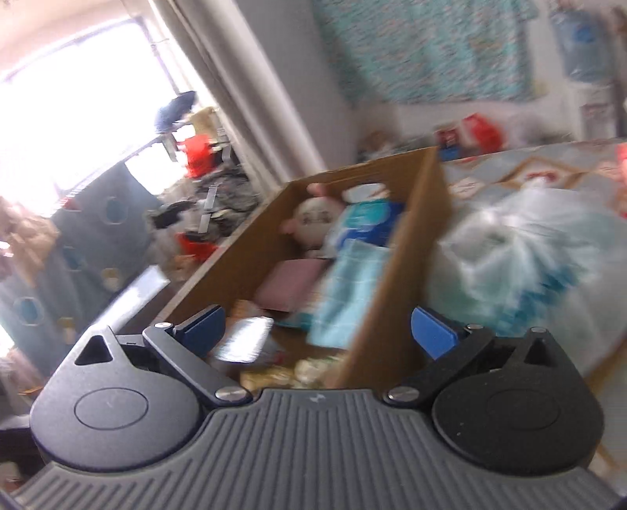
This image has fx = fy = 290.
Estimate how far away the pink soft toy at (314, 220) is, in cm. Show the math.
Actual size ≈ 9.5 cm
Opposite edges: (299, 242), (330, 197)
Size in the image = √((330 − 299)² + (242 − 197)²) = 55 px
Depth = focal length × actual size ÷ size in the image = 290 × 9.5 ÷ 55 = 50.1 cm
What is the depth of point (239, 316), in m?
0.385
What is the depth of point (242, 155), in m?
1.638
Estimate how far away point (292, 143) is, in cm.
157.2
